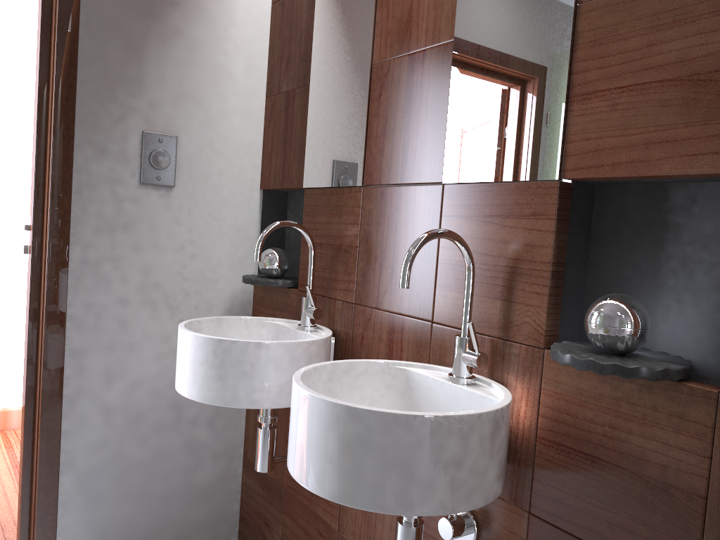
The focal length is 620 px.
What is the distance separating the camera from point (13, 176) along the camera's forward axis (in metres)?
3.13

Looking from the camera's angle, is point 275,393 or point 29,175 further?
point 29,175

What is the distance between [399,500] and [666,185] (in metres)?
0.72

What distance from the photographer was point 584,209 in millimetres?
1215

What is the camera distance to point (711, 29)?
0.94 metres

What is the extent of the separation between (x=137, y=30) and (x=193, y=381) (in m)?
1.10

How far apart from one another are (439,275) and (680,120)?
600 mm

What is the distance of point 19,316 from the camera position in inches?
126

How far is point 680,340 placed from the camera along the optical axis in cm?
108

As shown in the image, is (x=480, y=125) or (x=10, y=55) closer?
(x=480, y=125)

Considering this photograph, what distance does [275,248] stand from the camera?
204cm

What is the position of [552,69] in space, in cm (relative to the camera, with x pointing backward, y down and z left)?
(-117, -38, -36)

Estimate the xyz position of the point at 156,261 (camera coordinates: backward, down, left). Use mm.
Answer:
(-2001, -28, 653)

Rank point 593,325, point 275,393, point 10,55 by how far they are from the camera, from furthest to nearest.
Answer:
point 10,55
point 275,393
point 593,325

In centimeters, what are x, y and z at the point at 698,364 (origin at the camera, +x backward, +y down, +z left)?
(-106, 16, -57)

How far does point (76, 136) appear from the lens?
183 centimetres

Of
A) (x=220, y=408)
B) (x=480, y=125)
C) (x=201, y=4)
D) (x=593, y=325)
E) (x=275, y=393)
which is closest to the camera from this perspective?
(x=593, y=325)

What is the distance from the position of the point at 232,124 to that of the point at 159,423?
3.37ft

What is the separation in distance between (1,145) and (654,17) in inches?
121

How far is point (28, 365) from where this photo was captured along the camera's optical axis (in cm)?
188

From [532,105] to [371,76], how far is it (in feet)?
1.88

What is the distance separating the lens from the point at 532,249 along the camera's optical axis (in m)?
1.20
